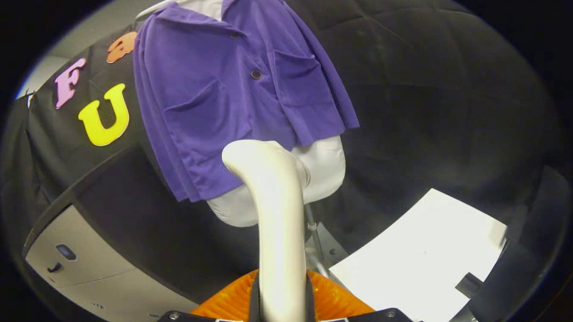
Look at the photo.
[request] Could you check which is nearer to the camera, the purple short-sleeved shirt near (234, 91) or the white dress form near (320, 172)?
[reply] purple short-sleeved shirt
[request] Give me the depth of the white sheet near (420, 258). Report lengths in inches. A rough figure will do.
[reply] 14
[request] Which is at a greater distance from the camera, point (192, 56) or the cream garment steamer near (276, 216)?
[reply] point (192, 56)
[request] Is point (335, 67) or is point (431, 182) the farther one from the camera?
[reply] point (335, 67)
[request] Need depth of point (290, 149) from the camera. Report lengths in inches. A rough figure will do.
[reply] 15
